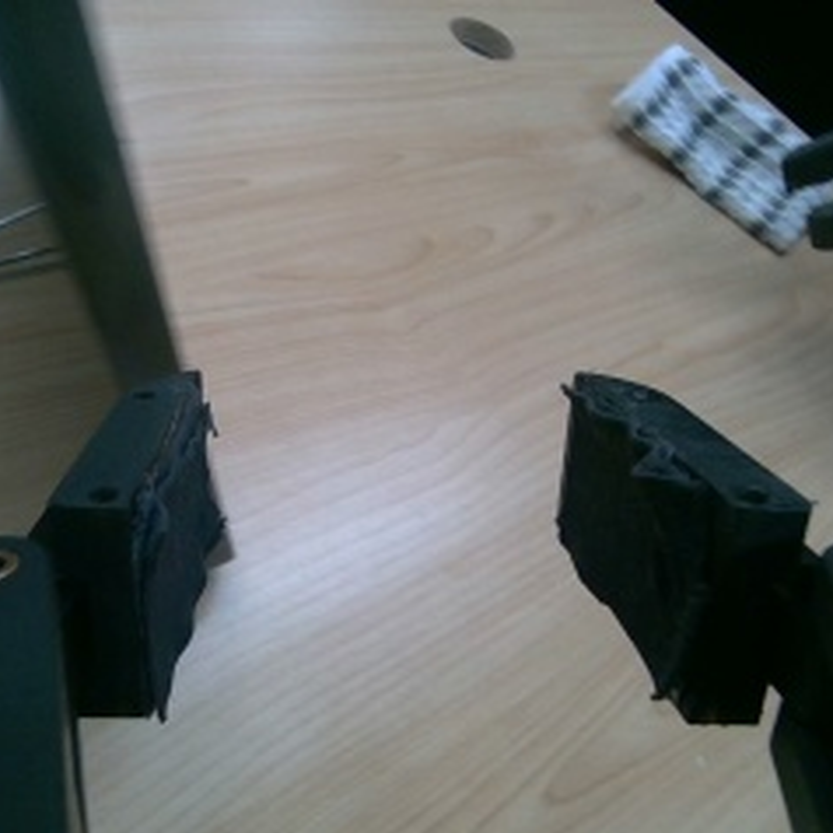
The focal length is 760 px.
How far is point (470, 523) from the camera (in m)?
0.290
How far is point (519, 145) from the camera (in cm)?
45.8
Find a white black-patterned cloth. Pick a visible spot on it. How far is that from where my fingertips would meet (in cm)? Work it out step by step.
Where the fingertips would meet: at (378, 433), depth ≈ 11.2 cm
White black-patterned cloth: at (722, 134), depth ≈ 49.3 cm
Ahead = object depth - fingertip depth = 49.3 - 11.2 = 38.1 cm
Right of the fingertips ≈ 25.9 cm
Down from the fingertips ≈ -18.8 cm
Straight-line distance = √(ahead² + right² + down²) = √(38.1² + 25.9² + (-18.8)²) = 49.8 cm
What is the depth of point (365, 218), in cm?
37.5
